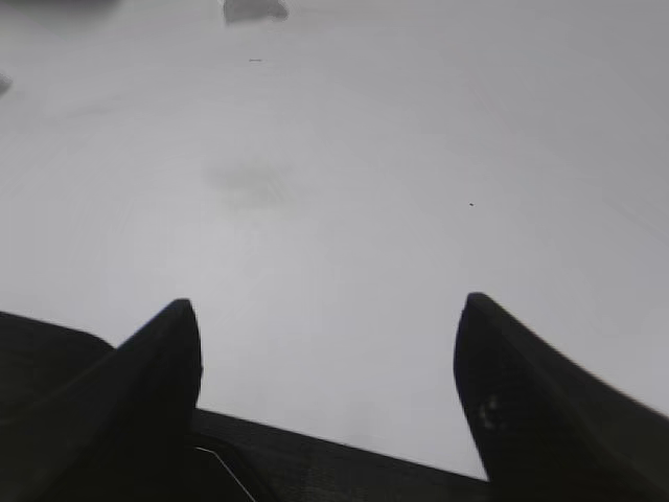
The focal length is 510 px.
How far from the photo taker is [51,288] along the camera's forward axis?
29.3 cm

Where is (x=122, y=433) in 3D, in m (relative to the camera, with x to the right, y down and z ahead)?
(-0.033, 0.031, 0.080)

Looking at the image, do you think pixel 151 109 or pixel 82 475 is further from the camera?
pixel 151 109

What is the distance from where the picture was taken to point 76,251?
30.1 cm

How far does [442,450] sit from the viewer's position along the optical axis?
0.265m

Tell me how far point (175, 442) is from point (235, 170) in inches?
9.22

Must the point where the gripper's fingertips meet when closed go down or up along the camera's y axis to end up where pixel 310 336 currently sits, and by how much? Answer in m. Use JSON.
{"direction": "down", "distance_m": 0.033}

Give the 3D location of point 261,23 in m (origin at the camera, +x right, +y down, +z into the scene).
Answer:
(-0.053, -0.147, 0.363)

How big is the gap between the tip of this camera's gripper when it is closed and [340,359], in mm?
166

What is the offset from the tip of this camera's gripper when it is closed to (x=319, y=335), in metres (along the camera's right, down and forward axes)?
(-0.009, 0.032, 0.164)

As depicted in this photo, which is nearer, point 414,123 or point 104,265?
point 104,265

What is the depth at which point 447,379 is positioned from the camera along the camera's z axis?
0.911ft

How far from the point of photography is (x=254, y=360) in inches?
11.02

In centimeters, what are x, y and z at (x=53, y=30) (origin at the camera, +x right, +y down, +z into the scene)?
(-19.6, -13.9, 35.8)

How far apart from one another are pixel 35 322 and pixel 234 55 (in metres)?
0.207

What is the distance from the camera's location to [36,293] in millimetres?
292

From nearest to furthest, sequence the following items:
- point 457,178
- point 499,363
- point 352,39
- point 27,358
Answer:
1. point 499,363
2. point 27,358
3. point 457,178
4. point 352,39

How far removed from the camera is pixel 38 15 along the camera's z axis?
363 millimetres

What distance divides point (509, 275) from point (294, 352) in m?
0.132

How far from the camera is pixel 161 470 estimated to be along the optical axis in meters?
0.097

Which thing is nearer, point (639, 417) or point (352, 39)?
point (639, 417)

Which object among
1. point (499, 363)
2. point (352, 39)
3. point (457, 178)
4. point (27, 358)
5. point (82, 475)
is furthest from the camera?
point (352, 39)

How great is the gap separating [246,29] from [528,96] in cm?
19.9

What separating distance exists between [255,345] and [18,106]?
0.734 feet

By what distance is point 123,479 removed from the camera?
80 millimetres

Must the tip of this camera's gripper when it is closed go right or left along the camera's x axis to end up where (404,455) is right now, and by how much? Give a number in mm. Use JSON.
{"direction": "right", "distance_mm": 35}

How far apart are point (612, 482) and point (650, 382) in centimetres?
26.3
